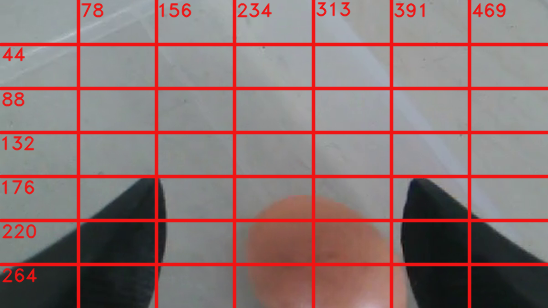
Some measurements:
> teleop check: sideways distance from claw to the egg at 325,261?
1.1 cm right.
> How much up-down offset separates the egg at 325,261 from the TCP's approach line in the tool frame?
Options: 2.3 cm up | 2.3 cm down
2.3 cm down
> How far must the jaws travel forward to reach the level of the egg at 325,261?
0.6 cm.
